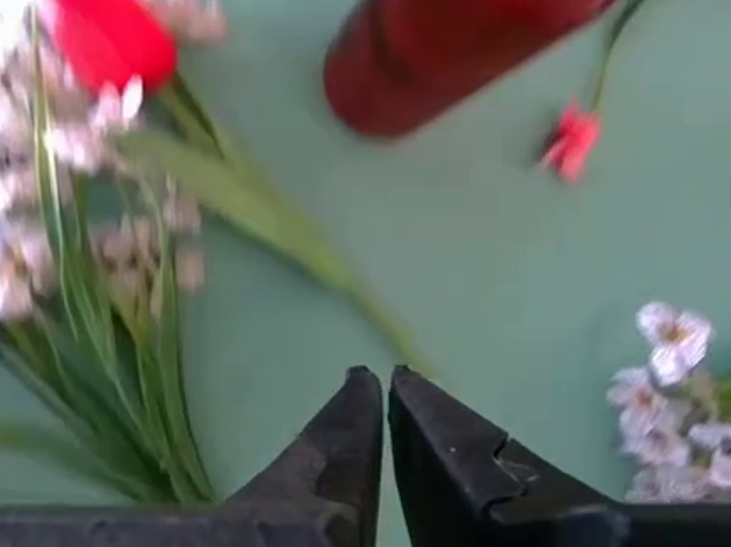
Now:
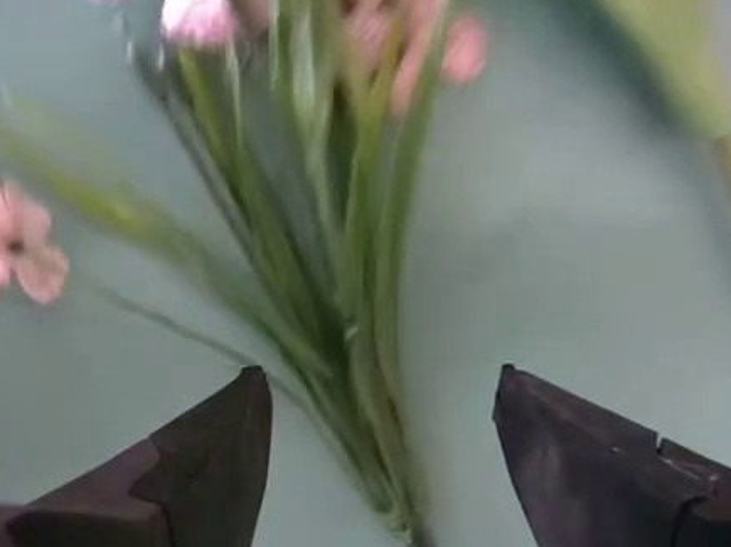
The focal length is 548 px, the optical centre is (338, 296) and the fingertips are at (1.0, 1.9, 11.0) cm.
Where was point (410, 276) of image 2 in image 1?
[196, 413]
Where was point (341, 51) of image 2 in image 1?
[111, 298]
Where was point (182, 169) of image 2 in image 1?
[19, 392]
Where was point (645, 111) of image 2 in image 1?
[305, 283]
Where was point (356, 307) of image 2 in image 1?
[163, 448]
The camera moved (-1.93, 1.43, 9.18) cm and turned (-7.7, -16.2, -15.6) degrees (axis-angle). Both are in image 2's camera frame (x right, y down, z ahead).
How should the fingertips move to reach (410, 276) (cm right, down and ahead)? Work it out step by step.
Same point in image 1: (196, 413)
Lens distortion: small
With the camera's turn undone = (196, 413) rotated by (7.7, 16.2, 15.6) degrees = (338, 316)
Parallax in x = 338 - 410 = -72 px
Pixels from centre = 338 - 338 = 0 px
Depth = (focal length * move right - pixels from centre * move ahead) / parallax = (548 * (-1.93) - 0 * 9.18) / (-72) = (-1057.64 - 0) / (-72) = -1057.64 / (-72) = 14.7 cm
Right of the camera = (x - centre x) * depth / focal length = (410 - 338) * 14.7 / 548 = 1.9 cm
Down from the camera = (y - centre y) * depth / focal length = (276 - 296) * 14.7 / 548 = -0.5 cm
From the fingertips = (right, down, depth) - fingertips = (1.9, -0.5, 14.7) - (1.0, 1.9, 11.0) = (0.9, -2.4, 3.7) cm
Between the fingers? no
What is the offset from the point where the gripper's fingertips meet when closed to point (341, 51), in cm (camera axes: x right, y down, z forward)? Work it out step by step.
Same point in image 1: (111, 298)
Lens distortion: small
With the camera's turn undone = (111, 298) rotated by (7.7, 16.2, 15.6) degrees = (291, 189)
Parallax in y = 189 - 51 = 138 px
Pixels from centre = 189 - 296 = -107 px
Depth = (focal length * move down - pixels from centre * move ahead) / parallax = (548 * 1.43 - (-107) * 9.18) / 138 = (783.64 - (-982.26)) / 138 = 1765.9 / 138 = 12.8 cm
Right of the camera = (x - centre x) * depth / focal length = (341 - 338) * 12.8 / 548 = 0.1 cm
Down from the camera = (y - centre y) * depth / focal length = (51 - 296) * 12.8 / 548 = -5.7 cm
From the fingertips = (right, down, depth) - fingertips = (0.1, -5.7, 12.8) - (1.0, 1.9, 11.0) = (-0.9, -7.6, 1.8) cm
Between the fingers? no
